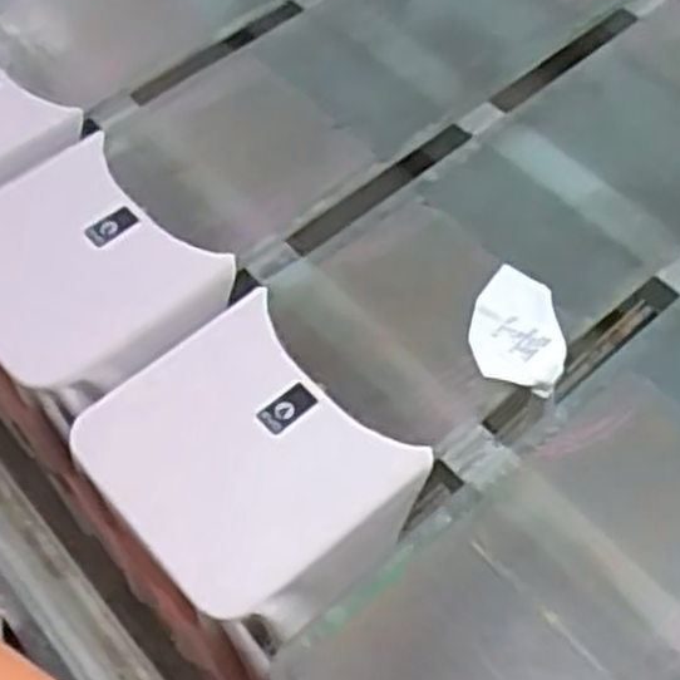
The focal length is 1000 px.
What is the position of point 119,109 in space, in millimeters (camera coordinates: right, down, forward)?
(-188, -200, 897)

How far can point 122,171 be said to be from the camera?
84.8 centimetres

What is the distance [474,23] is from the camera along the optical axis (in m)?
0.886

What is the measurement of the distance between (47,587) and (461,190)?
1.372 feet

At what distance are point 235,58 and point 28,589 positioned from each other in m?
0.485

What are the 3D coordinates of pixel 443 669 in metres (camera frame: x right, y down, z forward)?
(0.063, 0.197, 0.593)

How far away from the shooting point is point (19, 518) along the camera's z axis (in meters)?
0.693

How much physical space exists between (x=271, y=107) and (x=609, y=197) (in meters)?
0.296

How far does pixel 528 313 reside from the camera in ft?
2.371

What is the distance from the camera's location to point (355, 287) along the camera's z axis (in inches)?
30.13

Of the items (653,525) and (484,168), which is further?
(484,168)

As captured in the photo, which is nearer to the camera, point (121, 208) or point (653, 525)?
point (653, 525)

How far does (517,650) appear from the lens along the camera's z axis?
59.8cm

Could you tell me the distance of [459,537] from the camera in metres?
0.645

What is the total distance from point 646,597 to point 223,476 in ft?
0.952

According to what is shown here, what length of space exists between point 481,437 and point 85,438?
0.275 meters

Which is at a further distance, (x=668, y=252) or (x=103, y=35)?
(x=103, y=35)

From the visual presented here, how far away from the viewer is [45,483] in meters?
0.714

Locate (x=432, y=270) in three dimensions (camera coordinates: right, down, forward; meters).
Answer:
(0.072, -0.053, 0.760)

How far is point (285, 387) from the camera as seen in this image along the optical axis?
714 millimetres

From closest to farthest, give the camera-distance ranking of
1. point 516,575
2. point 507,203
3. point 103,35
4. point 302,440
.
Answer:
1. point 516,575
2. point 302,440
3. point 507,203
4. point 103,35

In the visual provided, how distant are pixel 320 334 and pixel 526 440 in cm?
17.6

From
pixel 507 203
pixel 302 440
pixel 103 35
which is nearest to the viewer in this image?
pixel 302 440
